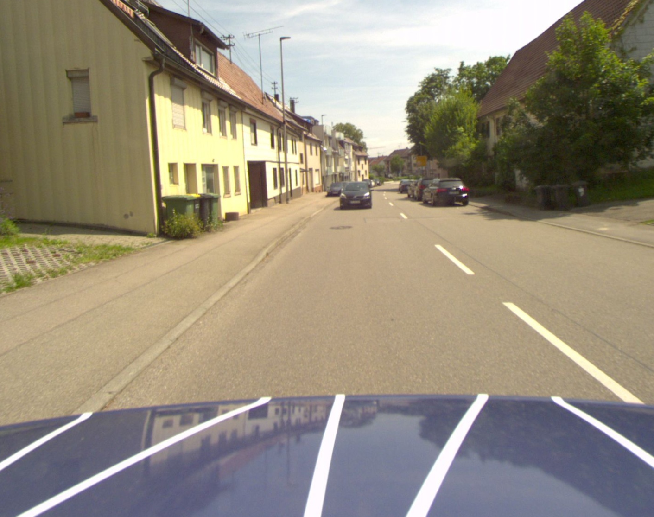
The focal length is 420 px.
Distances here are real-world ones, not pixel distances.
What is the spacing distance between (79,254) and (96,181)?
2.59 meters

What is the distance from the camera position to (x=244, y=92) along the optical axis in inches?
848

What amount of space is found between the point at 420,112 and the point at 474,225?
46080 mm

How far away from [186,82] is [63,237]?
5251 mm

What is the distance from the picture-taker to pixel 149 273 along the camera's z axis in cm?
738

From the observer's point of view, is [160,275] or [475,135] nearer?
[160,275]

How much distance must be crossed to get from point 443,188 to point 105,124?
50.7ft

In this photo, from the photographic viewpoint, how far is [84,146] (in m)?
10.0

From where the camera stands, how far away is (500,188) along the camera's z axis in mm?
25956

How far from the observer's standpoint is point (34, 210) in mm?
10508

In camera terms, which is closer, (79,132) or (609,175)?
(79,132)

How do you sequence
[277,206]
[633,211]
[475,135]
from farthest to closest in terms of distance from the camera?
[475,135] > [277,206] > [633,211]

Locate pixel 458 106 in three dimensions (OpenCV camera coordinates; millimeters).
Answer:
(9698, -11111, 29237)

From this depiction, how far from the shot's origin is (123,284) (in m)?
6.62

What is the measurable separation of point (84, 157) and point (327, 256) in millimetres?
6350

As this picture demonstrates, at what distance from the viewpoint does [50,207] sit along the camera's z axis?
10.4 metres

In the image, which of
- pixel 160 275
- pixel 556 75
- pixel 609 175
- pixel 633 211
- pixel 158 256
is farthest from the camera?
pixel 609 175

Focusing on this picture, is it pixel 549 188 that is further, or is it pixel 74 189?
pixel 549 188

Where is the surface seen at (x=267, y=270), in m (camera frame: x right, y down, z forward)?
(-1.11, 0.18, 8.22)

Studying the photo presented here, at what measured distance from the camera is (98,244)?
9562mm

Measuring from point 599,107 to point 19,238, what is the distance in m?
18.0

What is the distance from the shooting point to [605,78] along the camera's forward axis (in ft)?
45.9

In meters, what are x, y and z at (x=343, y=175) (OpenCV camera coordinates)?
(3.04, -14.81, 73.96)
